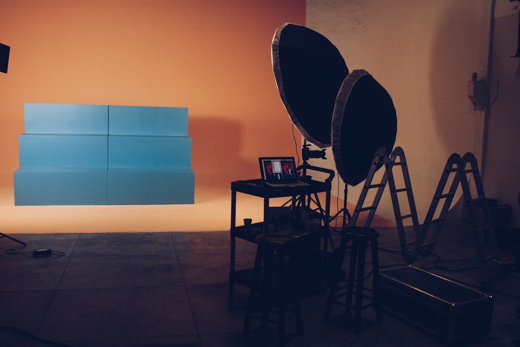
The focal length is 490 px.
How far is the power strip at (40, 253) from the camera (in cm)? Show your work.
Edges: (32, 253), (51, 252)
True size ≈ 13.5 cm
Size in pixels = √((51 − 32)² + (253 − 252)²) = 19 px
Depth = focal length × true size / size in pixels = 490 × 13.5 / 19 = 348.2 cm
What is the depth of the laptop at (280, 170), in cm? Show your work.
Edges: (258, 158), (308, 185)
True size ≈ 33.9 cm
Size in pixels = √((308 − 258)² + (185 − 158)²) = 57 px
Depth = focal length × true size / size in pixels = 490 × 33.9 / 57 = 291.4 cm
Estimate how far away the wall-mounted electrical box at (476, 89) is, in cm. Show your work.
Edges: (476, 72), (476, 110)
True size ≈ 36.4 cm
Size in pixels = 110 − 72 = 38 px
Depth = focal length × true size / size in pixels = 490 × 36.4 / 38 = 469.4 cm
